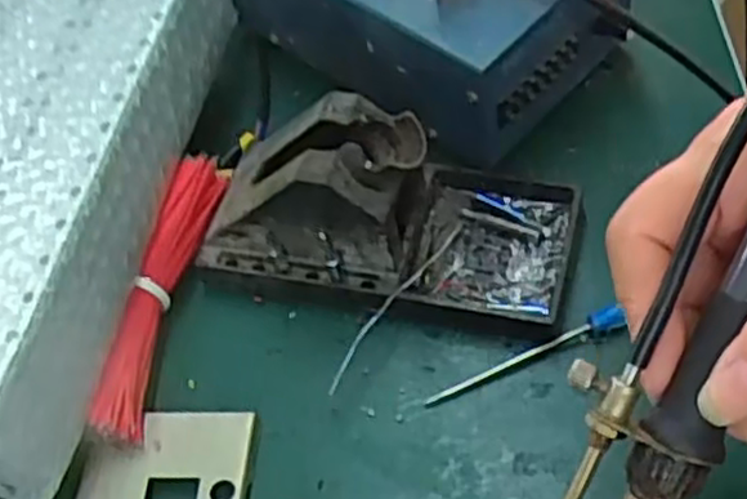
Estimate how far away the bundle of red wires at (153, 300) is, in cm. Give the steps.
Opposite edges: (207, 156), (110, 442)
Actual span ≈ 12.6 cm
Span in the image = √((207 − 110)² + (442 − 156)²) = 302 px
Focal length ≈ 900 px
Distance = focal length × actual span ÷ span in the image = 900 × 12.6 ÷ 302 = 37.5 cm
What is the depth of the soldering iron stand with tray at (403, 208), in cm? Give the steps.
Opposite edges: (233, 175), (576, 239)
Actual span ≈ 14.9 cm
Span in the image = √((576 − 233)² + (239 − 175)²) = 349 px
Distance = focal length × actual span ÷ span in the image = 900 × 14.9 ÷ 349 = 38.4 cm
